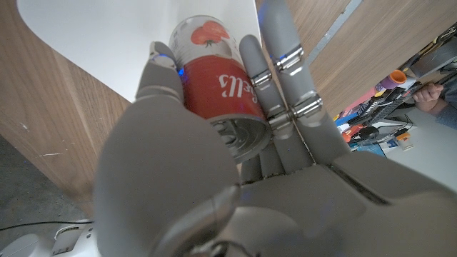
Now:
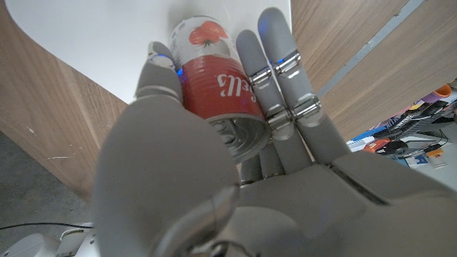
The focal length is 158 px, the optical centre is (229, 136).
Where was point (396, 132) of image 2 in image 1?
[367, 118]
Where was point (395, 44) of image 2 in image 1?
[346, 37]
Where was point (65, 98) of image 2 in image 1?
[60, 92]
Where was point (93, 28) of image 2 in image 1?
[90, 26]
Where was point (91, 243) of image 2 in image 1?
[88, 237]
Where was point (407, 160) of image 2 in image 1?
[380, 145]
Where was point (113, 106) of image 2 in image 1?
[106, 99]
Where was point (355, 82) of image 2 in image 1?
[320, 70]
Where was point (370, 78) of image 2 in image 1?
[331, 66]
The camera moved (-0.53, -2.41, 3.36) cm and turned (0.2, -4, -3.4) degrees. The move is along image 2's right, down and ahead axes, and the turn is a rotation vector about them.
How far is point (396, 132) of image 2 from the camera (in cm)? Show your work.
In image 1: (367, 118)
Lens distortion: small
With the camera's turn undone = (367, 118) rotated by (-0.2, 4, 3.4) degrees = (389, 126)
Parallax in x = 389 − 396 = -7 px, too small to triangulate
Depth ≈ 76.3 cm
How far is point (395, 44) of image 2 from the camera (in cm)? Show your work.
In image 1: (346, 37)
Lens distortion: small, but non-square pixels can throw off triangulation
Depth ≈ 22.0 cm
